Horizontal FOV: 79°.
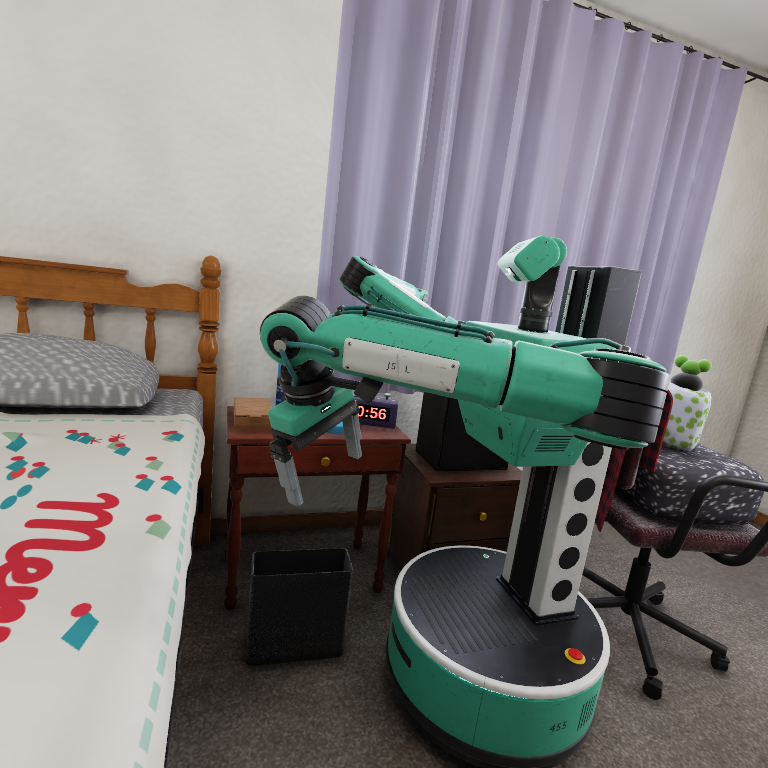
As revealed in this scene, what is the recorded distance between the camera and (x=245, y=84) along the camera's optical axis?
1.573 meters

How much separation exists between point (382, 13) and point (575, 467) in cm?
157.1

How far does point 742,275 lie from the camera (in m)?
2.508

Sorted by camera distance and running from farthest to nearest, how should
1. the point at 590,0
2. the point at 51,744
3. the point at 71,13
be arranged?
1. the point at 590,0
2. the point at 71,13
3. the point at 51,744

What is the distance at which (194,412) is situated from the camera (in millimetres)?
1434

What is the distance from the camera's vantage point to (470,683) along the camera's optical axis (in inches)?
40.92

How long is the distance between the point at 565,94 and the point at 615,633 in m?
2.036

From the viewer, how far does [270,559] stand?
1.367m

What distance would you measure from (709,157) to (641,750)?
93.21 inches

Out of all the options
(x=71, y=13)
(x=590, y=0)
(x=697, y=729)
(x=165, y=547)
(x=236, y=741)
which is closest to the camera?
(x=165, y=547)

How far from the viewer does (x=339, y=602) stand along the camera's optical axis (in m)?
1.326

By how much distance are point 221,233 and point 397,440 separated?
0.968 m

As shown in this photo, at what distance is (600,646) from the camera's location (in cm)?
116.6

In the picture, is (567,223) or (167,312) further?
(567,223)

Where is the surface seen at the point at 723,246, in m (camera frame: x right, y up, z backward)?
(1.772, 0.718, -2.416)

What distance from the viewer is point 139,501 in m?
0.845

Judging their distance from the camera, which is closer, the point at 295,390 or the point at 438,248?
the point at 295,390

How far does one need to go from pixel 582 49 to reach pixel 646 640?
2.138 m

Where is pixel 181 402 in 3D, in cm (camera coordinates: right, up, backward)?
(-64.8, -5.9, -148.1)

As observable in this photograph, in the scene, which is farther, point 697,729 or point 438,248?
point 438,248

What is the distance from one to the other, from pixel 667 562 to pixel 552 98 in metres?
2.063

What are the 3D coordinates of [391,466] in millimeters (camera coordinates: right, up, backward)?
(25, -274, -1538)

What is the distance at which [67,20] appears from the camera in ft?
4.560
